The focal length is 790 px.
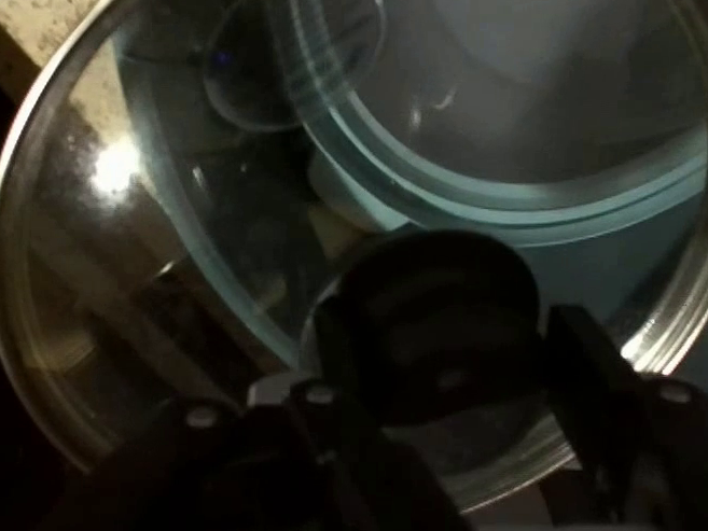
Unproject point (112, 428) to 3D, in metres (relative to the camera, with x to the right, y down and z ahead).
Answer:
(-0.067, 0.045, 0.214)

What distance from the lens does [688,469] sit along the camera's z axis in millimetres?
101

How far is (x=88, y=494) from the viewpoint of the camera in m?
0.10

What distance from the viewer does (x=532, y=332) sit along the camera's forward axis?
16.6 centimetres

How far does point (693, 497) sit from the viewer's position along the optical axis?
96 mm

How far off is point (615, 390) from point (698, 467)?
3.5 cm

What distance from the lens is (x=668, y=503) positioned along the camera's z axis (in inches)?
3.99

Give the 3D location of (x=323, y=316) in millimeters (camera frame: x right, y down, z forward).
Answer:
(-6, 10, 159)

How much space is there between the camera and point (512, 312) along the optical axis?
16.7cm

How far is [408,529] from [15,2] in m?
0.28

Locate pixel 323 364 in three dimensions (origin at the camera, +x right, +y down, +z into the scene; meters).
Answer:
(-0.005, 0.018, 0.141)

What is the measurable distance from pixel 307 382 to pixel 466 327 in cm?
4.6

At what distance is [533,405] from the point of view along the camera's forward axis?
0.560 ft

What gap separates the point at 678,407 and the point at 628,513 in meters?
0.02

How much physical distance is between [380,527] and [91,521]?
1.37 inches

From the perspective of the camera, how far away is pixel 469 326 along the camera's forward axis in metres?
0.16

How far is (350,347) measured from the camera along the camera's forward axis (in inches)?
6.32
